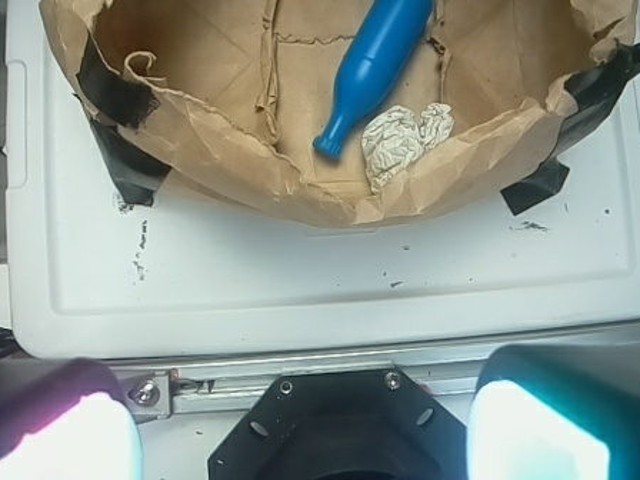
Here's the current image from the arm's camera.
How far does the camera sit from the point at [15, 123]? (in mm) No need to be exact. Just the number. 286
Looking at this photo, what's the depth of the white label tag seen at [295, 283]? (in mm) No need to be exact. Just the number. No white label tag in view
